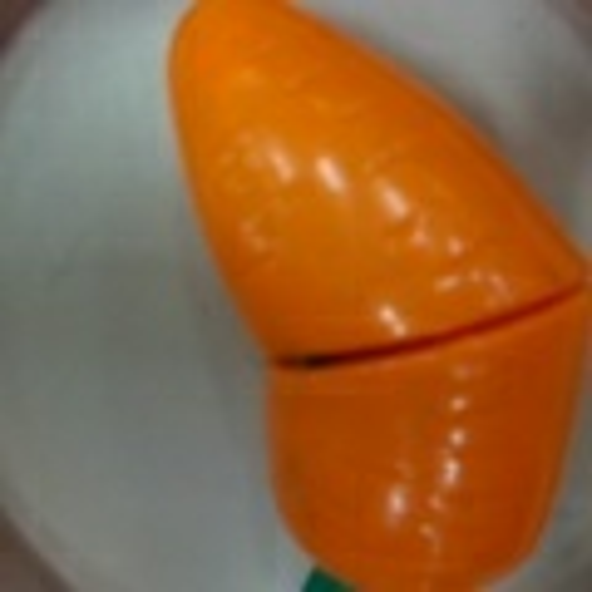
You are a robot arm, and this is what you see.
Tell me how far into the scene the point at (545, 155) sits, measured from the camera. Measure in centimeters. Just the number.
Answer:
9.0
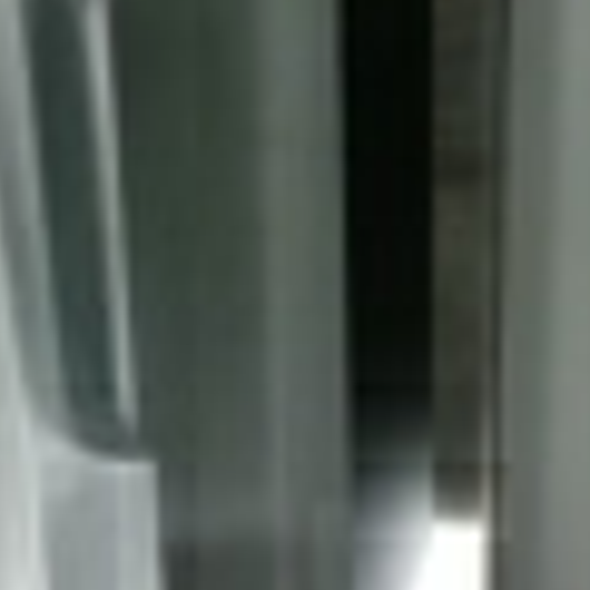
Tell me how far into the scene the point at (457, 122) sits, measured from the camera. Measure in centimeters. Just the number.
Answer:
27.2
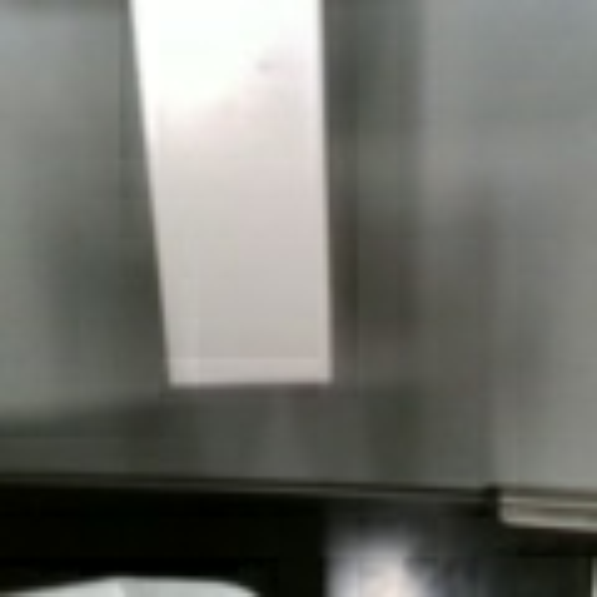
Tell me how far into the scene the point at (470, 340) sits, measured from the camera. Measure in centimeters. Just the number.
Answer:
16.1
